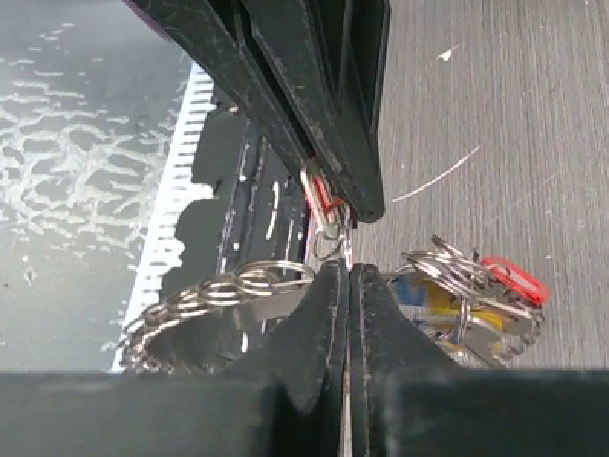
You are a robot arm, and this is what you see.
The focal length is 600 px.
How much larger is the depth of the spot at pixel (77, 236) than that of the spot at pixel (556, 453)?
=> 18.6 inches
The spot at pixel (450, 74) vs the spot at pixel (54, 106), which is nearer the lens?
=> The spot at pixel (450, 74)
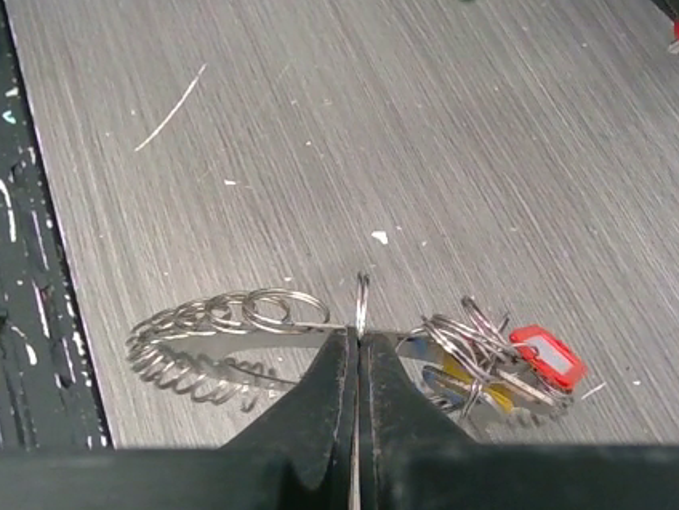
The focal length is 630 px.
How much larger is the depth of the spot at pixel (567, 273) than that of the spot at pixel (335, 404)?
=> 10.8 inches
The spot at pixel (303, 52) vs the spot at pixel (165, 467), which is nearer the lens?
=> The spot at pixel (165, 467)
